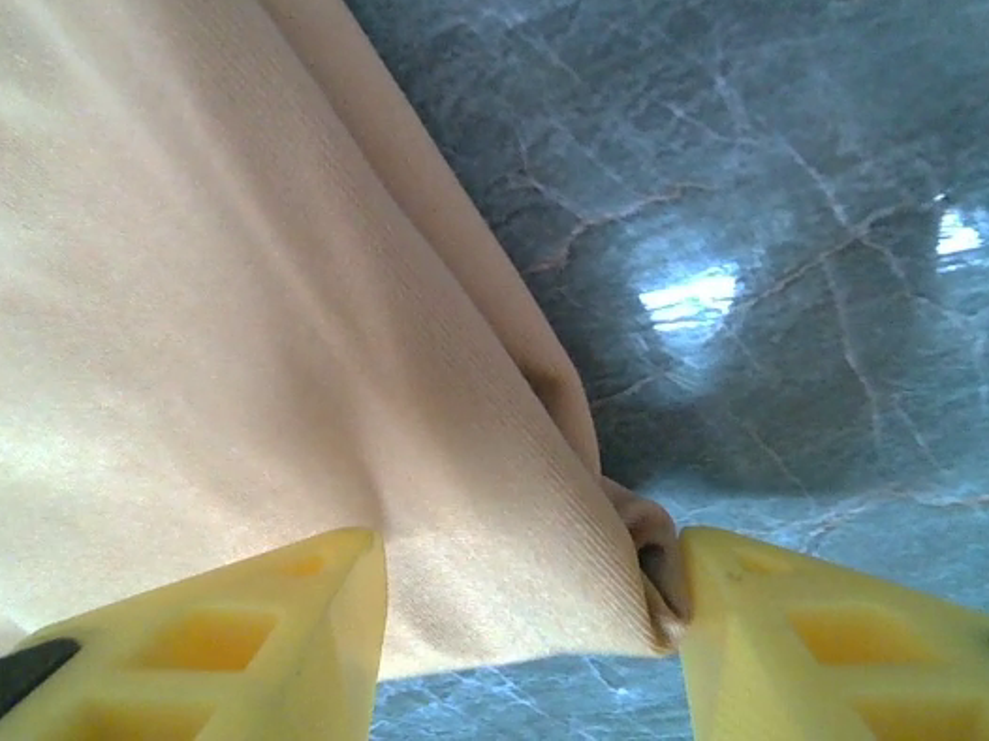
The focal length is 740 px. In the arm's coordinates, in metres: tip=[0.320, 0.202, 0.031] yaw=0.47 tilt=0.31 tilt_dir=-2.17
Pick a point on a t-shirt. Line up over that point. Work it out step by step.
T-shirt: at (202, 311)
Where the gripper would land: (529, 560)
Error right in the image ≈ -0.047 m
Error up in the image ≈ 0.025 m
Image right, in the arm's axes = (cos(yaw), sin(yaw)) = (cos(0.47), sin(0.47)) = (0.892, 0.453)
Image up, in the arm's axes = (-sin(yaw), cos(yaw)) = (-0.453, 0.892)
Move = error right × image right + error up × image up = -0.047 × (0.892, 0.453) + 0.025 × (-0.453, 0.892) = (-0.053, 0.001) m
New position = tip + move = (0.320, 0.202) + (-0.053, 0.001) = (0.267, 0.203) m
Length of the move = √((-0.053)² + 0.001²) = 0.053 m
Lined up before moving (within 0.02 m)? 0.053 ≥ 0.02, so no
